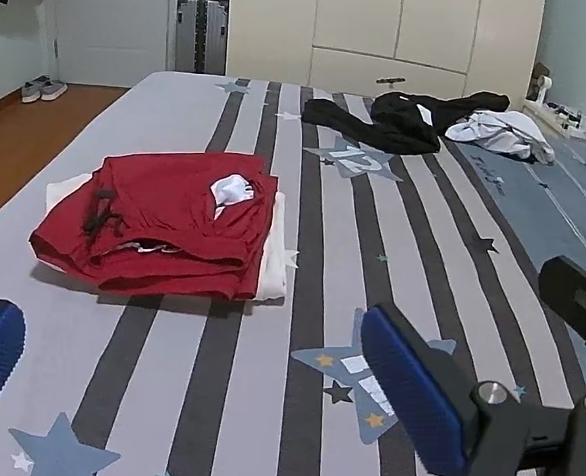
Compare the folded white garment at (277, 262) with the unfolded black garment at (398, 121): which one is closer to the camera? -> Should be the folded white garment.
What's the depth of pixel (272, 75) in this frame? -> About 186 cm.
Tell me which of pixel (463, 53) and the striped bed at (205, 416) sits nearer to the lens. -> The striped bed at (205, 416) is closest.
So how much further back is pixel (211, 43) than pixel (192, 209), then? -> by 129 cm
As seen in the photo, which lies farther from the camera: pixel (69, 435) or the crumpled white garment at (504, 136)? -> The crumpled white garment at (504, 136).
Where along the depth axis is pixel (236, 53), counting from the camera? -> Estimated at 180 cm.
